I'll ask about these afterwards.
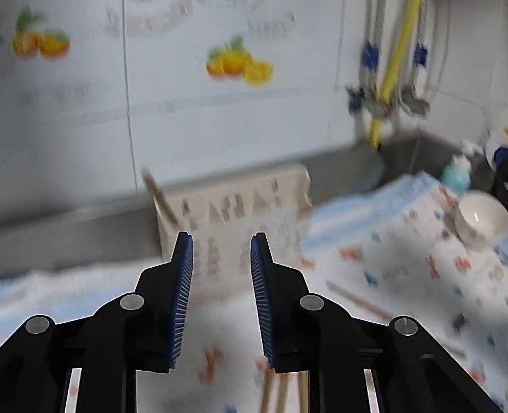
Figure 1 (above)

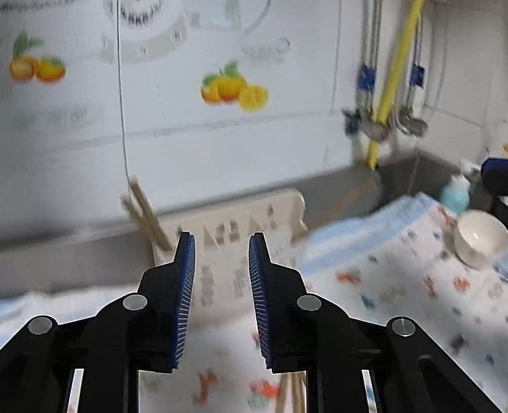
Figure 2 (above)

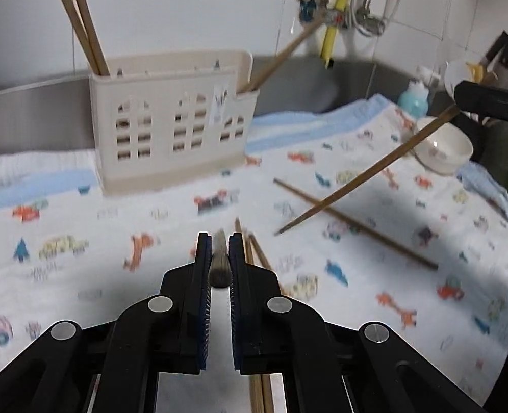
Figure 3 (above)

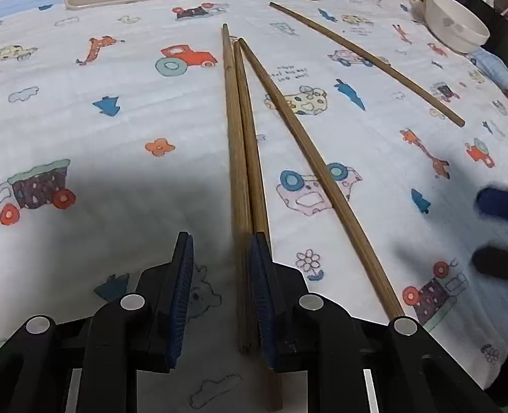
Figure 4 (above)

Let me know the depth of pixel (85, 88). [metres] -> Around 0.162 meters.
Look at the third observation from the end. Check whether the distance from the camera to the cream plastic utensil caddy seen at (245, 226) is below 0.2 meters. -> No.
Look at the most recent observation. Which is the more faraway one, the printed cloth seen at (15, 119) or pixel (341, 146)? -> Pixel (341, 146).
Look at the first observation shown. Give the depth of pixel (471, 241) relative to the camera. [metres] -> Around 0.486 meters.
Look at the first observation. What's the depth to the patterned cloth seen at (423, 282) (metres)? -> Around 0.437 meters.
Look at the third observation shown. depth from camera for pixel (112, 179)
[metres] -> Around 0.317 meters.
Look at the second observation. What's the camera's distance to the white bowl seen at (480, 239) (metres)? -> Around 0.520 meters.
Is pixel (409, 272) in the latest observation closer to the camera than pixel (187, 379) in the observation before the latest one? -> Yes.
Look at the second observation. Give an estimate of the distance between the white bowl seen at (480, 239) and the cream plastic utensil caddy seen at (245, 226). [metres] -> Around 0.495 meters.
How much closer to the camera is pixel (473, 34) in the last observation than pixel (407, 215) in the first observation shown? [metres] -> 0.235 meters.
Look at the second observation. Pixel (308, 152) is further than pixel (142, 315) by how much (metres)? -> Around 0.431 meters.
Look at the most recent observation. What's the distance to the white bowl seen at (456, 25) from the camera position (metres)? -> Around 0.347 meters.
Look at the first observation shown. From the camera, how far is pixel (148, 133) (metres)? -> Around 0.358 meters.
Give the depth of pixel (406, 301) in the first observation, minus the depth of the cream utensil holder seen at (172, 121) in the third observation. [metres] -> 0.103 meters.
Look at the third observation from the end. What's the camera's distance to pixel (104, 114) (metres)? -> Around 0.313 meters.
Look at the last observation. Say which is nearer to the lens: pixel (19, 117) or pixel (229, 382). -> Pixel (229, 382).
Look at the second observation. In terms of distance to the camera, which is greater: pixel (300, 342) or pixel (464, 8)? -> Pixel (464, 8).
